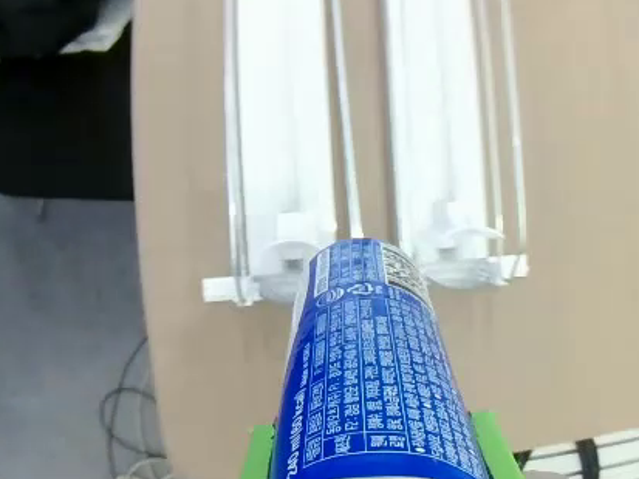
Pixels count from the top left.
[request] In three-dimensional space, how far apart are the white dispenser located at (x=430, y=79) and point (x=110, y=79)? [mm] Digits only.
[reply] 697
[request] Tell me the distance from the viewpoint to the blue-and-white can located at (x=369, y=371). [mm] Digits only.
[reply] 132
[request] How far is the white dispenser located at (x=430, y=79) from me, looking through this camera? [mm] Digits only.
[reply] 412
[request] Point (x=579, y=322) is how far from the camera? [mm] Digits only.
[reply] 426
